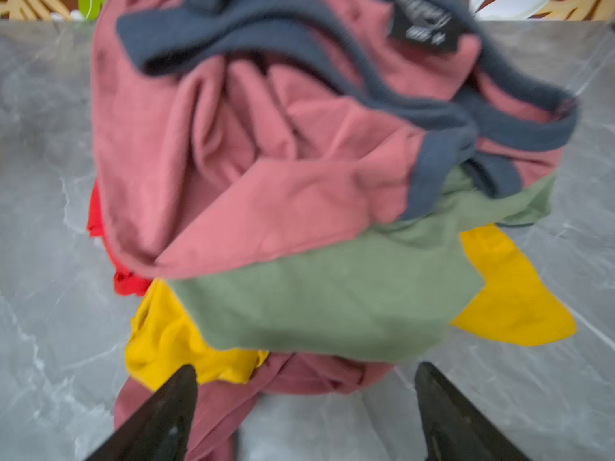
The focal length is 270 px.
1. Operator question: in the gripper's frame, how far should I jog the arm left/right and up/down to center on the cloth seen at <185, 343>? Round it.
Left: 7 centimeters, down: 5 centimeters
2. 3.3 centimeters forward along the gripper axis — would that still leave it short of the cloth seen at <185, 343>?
Yep
